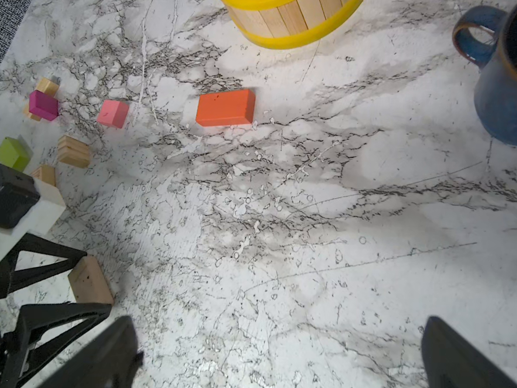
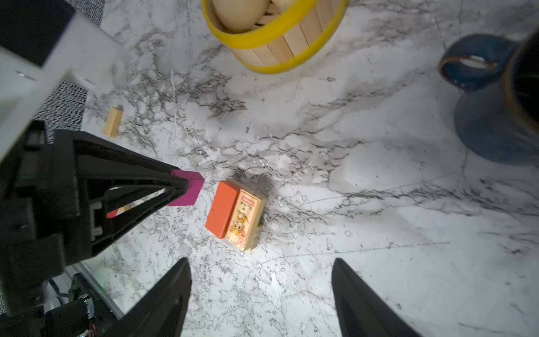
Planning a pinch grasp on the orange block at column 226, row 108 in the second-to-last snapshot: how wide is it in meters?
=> 0.033 m
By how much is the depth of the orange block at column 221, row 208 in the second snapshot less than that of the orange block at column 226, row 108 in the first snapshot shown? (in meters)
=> 0.064 m
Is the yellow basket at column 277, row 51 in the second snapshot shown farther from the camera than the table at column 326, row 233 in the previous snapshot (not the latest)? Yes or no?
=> no
